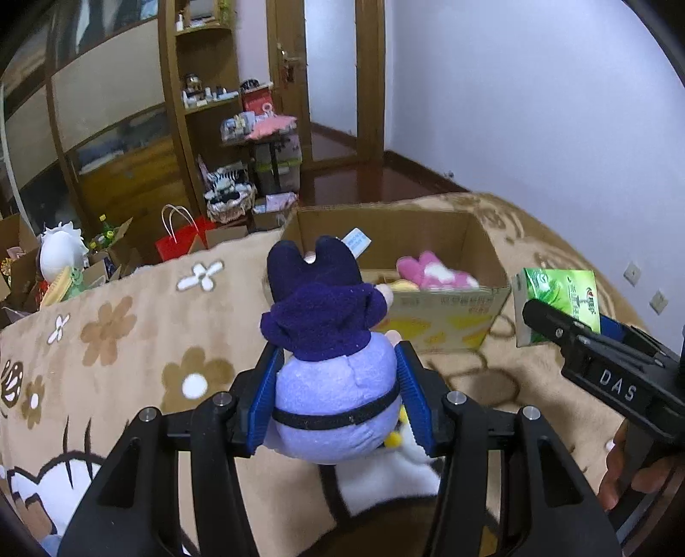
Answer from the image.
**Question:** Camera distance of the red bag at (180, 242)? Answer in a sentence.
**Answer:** The camera sees the red bag at (180, 242) at a depth of 79.2 centimetres.

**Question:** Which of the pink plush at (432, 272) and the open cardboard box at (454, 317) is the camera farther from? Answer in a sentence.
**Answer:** Of the pink plush at (432, 272) and the open cardboard box at (454, 317), the more distant from the viewpoint is the pink plush.

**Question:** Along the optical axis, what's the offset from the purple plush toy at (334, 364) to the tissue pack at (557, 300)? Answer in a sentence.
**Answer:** Relative to the purple plush toy at (334, 364), the tissue pack at (557, 300) is further back by 3.9 centimetres.

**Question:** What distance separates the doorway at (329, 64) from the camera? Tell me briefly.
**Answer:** The doorway at (329, 64) sits 147.4 centimetres from the camera.

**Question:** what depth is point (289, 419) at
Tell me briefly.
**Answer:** The distance from the camera to point (289, 419) is 8.7 centimetres.

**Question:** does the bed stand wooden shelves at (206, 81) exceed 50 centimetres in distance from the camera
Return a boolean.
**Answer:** true

